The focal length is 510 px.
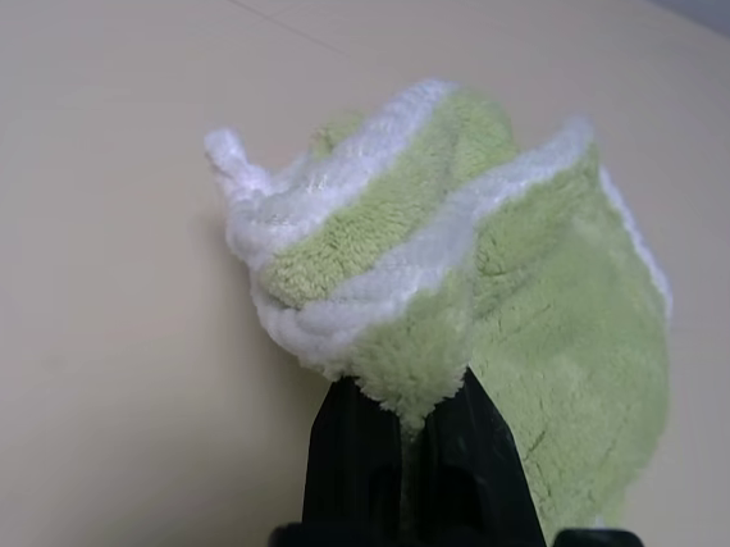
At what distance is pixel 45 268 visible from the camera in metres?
0.171

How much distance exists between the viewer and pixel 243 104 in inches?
10.82

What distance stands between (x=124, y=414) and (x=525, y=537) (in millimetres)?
124

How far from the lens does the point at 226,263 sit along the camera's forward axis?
199 millimetres

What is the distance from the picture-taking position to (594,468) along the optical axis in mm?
139

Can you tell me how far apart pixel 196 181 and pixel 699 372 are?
263 mm

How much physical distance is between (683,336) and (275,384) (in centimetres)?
22.4

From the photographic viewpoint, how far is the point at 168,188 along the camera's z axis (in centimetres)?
21.5

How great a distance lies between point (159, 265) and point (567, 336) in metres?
0.144

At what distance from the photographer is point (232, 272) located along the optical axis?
0.647 ft

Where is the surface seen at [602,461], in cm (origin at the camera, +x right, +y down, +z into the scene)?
(6.7, 5.3, 14.1)

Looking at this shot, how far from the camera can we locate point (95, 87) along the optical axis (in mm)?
243

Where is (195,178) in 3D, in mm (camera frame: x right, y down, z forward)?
(-76, -42, 224)

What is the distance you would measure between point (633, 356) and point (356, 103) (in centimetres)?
22.1

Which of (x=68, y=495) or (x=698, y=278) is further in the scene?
(x=698, y=278)

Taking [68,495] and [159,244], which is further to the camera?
[159,244]

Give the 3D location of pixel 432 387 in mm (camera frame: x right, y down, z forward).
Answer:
(12, 21, 92)

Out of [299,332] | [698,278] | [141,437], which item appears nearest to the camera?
[299,332]

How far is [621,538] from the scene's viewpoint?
64 millimetres

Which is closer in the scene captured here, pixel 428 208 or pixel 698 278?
pixel 428 208

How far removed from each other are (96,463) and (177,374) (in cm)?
3.5

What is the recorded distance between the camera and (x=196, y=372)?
0.542 ft

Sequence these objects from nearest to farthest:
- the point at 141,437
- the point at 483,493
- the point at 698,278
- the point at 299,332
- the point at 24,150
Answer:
the point at 483,493, the point at 299,332, the point at 141,437, the point at 24,150, the point at 698,278
